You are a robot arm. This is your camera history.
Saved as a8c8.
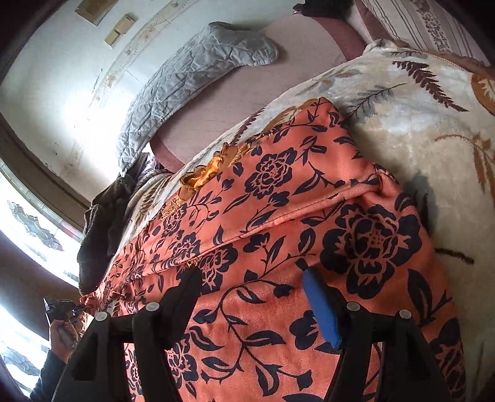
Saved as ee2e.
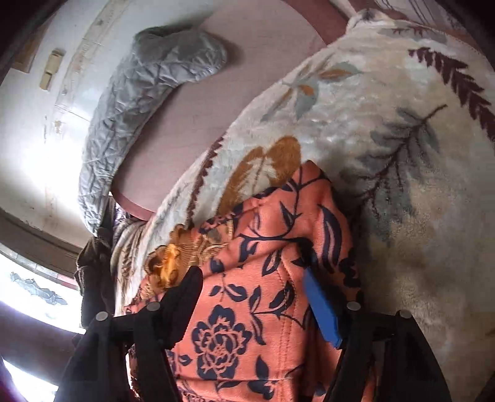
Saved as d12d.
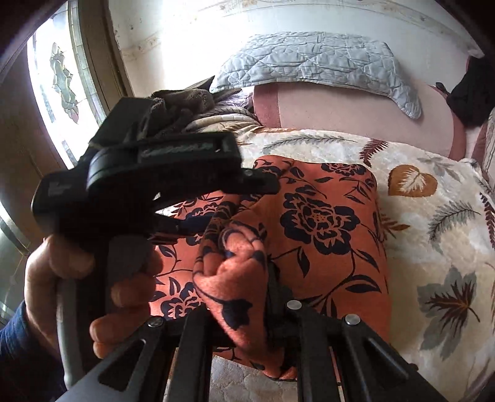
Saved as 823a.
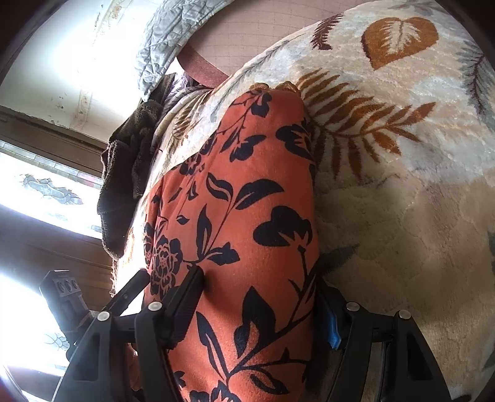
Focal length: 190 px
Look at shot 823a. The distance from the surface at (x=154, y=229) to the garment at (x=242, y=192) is sixteen centimetres.
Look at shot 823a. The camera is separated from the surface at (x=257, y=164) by eleven centimetres.
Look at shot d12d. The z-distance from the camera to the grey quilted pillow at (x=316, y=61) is thirty-four centimetres.
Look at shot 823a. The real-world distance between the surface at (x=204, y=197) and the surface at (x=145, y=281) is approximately twelve centimetres.
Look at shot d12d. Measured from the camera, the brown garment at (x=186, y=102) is fifty-five centimetres away.
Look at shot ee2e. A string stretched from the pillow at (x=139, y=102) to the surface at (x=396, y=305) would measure forty-three centimetres.
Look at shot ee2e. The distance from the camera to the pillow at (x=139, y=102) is twenty-five centimetres.
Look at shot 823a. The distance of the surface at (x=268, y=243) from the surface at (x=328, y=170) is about eight centimetres.
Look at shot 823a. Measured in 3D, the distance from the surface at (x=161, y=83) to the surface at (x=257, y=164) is sixty-nine centimetres.
